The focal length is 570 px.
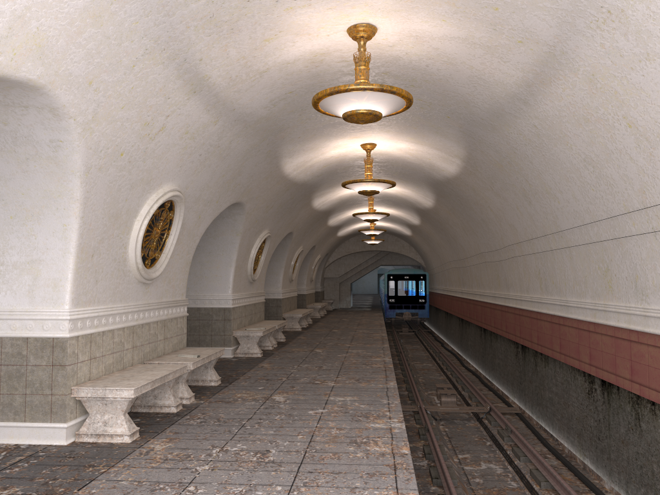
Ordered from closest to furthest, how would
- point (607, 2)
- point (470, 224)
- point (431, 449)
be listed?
point (607, 2)
point (431, 449)
point (470, 224)

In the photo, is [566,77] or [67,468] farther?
[566,77]

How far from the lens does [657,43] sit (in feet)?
13.1

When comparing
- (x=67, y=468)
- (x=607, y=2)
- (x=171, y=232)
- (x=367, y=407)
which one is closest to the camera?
(x=607, y=2)

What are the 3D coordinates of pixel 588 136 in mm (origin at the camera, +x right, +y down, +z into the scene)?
(2604, -1112, 5751)

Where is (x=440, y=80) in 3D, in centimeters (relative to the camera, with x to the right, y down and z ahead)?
(132, -199, 682)

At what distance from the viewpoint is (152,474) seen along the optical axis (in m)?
4.42

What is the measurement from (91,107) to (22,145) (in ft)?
2.35

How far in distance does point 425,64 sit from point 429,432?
545cm

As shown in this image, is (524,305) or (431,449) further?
(524,305)

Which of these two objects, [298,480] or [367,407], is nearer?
[298,480]

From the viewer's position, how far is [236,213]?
415 inches

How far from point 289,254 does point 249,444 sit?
12.3m

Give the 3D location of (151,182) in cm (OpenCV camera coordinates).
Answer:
(-198, -73, 635)

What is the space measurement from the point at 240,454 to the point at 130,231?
2812 mm

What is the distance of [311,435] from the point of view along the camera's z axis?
18.2 ft

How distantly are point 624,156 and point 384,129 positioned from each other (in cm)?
467

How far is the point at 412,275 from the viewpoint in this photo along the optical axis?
28.0 m

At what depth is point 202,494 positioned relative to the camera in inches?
157

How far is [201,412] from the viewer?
21.4 feet

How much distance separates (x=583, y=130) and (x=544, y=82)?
0.66 metres

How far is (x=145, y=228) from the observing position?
6660mm

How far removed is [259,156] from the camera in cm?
883
